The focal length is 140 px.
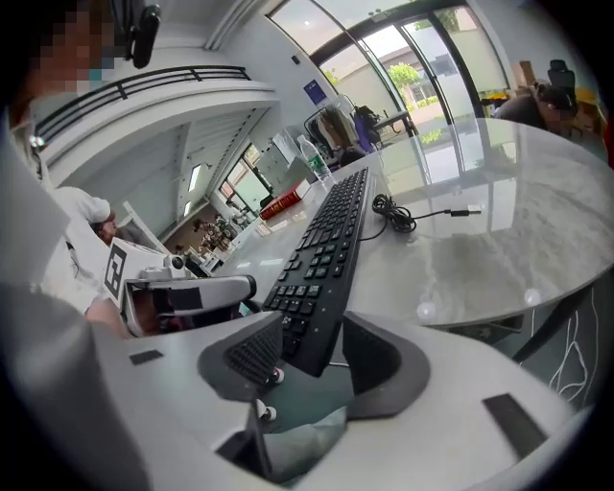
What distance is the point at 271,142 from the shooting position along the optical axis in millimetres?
2851

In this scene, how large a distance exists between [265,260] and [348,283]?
25.3 centimetres

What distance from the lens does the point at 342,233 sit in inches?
7.91

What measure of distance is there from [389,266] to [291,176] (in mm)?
3410

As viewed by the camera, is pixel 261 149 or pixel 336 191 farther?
pixel 261 149

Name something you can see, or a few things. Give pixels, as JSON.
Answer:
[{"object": "balcony railing", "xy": [163, 81]}]

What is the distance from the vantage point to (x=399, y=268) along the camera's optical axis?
0.427ft

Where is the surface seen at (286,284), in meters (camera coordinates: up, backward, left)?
(-0.061, -0.198, 0.032)

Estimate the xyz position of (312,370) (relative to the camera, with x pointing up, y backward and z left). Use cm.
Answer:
(-10.2, -9.2, -0.3)

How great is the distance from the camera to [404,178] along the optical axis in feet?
0.841

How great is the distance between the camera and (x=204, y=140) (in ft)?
7.980

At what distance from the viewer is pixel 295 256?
0.240m

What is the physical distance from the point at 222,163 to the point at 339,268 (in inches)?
218.63

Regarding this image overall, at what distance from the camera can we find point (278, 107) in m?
2.521

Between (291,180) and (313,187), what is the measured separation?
2.822 meters

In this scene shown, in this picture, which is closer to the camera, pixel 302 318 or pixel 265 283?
pixel 302 318

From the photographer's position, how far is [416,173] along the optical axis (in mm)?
246

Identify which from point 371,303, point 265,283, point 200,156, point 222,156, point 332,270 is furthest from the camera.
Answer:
point 222,156
